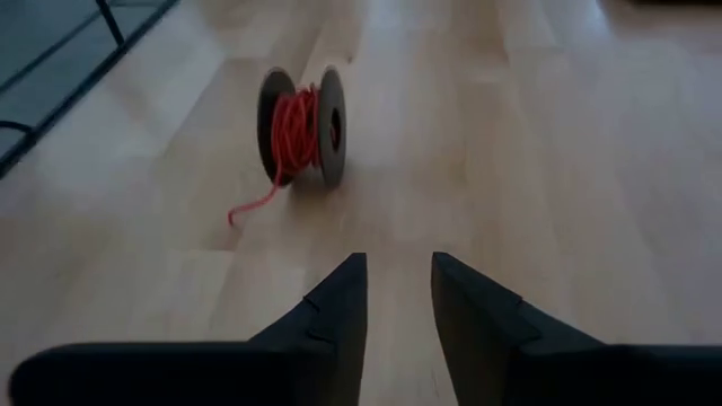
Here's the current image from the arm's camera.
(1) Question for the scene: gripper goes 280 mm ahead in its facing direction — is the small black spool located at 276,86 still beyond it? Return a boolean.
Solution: False
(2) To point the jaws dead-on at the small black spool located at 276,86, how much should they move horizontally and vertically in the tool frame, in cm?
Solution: Left 5.9 cm, up 4.6 cm.
